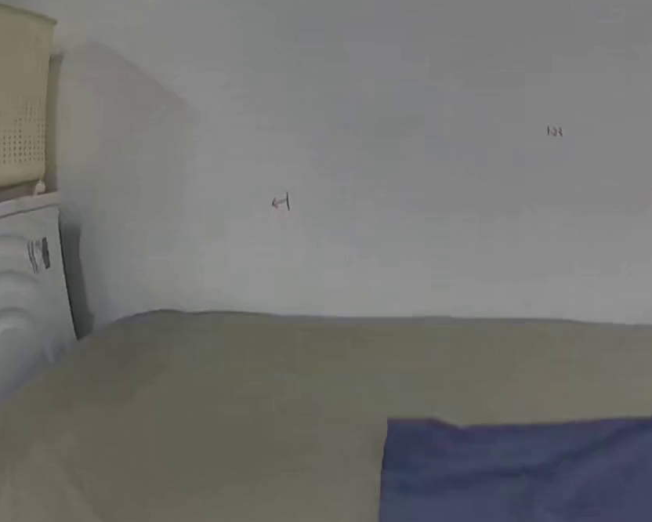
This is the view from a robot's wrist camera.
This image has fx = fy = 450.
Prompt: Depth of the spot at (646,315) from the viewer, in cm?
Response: ~96.4 cm

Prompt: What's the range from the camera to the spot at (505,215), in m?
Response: ~1.000 m

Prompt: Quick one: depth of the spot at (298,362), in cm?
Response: ~76.7 cm

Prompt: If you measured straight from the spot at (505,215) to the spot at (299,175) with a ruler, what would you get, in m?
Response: ~0.496 m

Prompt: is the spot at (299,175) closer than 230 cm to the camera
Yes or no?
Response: yes

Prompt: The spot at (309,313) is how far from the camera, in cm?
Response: ~112.4 cm

